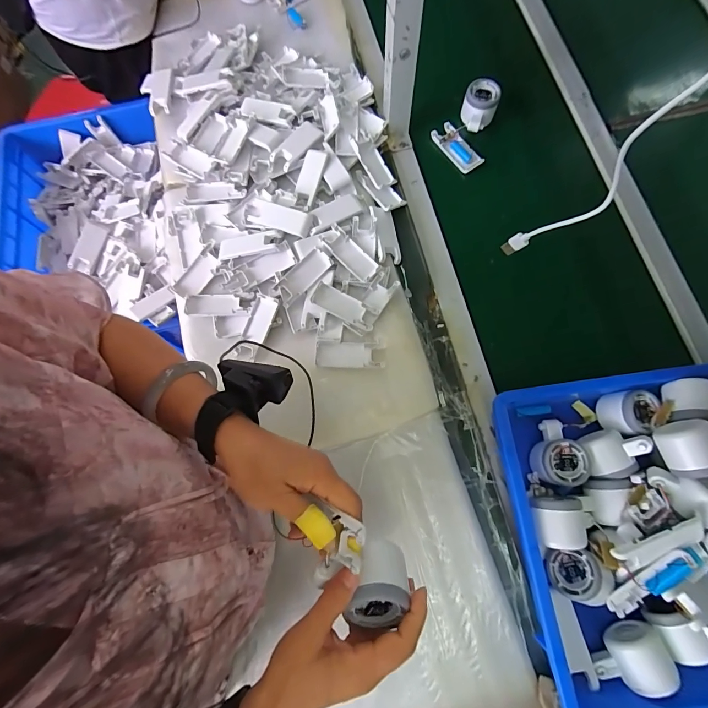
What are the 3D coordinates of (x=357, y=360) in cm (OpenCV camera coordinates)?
(0.5, 1.0, 55.2)

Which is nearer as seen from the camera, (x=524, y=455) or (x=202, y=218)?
(x=524, y=455)

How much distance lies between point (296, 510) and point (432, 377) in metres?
0.319

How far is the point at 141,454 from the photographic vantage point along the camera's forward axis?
10.32 inches

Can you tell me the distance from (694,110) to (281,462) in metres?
0.970

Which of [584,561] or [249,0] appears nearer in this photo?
[584,561]

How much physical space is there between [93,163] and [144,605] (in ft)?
2.983

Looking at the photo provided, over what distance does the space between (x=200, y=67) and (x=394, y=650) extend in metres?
0.925

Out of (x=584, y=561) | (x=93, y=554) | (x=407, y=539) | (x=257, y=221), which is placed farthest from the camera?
(x=257, y=221)

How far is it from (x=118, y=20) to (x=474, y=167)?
0.718 m

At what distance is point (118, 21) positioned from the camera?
691mm

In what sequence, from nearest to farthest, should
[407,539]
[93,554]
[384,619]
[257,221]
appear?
[93,554] < [384,619] < [407,539] < [257,221]

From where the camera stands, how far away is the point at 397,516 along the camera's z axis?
50.9 centimetres

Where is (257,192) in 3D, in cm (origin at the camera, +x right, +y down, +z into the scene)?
(-16.1, -26.8, 61.4)

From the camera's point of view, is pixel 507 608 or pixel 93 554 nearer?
pixel 93 554

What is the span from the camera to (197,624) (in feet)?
0.871

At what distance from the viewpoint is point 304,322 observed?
56.3cm

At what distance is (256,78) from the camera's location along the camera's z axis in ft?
2.264

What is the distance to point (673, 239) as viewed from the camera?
77.2cm

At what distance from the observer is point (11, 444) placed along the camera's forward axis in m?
0.193

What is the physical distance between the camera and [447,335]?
1.896 feet

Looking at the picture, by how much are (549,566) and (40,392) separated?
544 millimetres

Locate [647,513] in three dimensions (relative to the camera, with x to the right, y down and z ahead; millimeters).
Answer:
(348, 189, 437)
